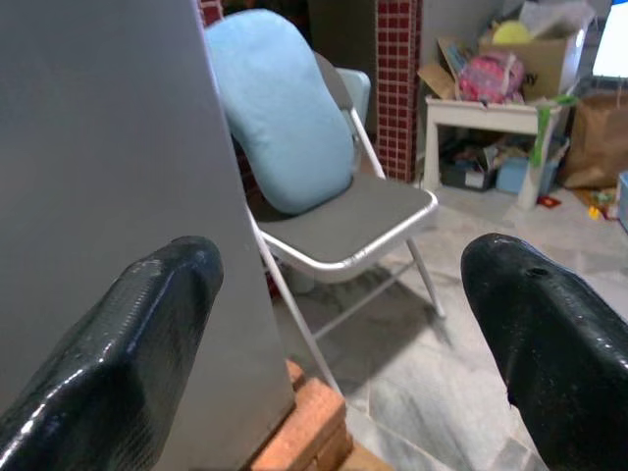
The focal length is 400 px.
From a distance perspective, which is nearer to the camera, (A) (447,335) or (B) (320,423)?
(B) (320,423)

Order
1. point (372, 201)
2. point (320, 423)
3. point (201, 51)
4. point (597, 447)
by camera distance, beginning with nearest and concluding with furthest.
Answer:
point (597, 447), point (201, 51), point (320, 423), point (372, 201)

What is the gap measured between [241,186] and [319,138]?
1.651 ft

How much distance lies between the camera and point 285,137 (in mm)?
920

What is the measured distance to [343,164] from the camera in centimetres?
102.3

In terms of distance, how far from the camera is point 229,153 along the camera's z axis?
0.480m

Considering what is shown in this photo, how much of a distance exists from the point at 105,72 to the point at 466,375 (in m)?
1.021

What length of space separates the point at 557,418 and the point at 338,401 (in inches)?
30.89

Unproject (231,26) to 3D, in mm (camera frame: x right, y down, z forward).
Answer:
(-185, -463, 879)

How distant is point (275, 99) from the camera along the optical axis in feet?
2.977

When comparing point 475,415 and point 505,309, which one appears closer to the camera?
point 505,309

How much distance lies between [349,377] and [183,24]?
36.28 inches

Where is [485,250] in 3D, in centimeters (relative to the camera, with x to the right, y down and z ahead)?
(3.9, 0.3, 9.1)

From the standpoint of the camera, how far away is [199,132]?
0.437 meters

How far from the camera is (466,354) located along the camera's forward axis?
1074 millimetres

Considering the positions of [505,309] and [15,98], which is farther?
[15,98]

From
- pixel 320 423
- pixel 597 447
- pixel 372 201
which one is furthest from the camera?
pixel 372 201

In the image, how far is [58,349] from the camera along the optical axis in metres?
0.060

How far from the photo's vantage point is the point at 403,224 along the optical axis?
89.5 cm

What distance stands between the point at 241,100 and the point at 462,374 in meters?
0.862

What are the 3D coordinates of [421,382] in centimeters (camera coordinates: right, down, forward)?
(27.5, 37.8, 102.3)

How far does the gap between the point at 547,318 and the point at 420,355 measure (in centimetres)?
109.8

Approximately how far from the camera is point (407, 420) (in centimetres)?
94.4
